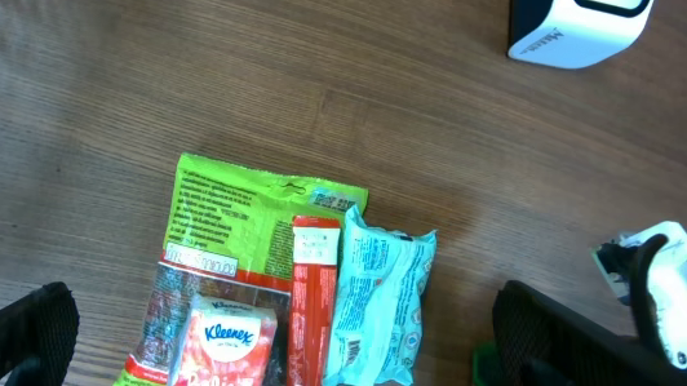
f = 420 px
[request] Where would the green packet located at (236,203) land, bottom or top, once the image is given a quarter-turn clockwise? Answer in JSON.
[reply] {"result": "top"}
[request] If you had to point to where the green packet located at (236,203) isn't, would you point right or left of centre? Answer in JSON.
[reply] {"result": "right"}
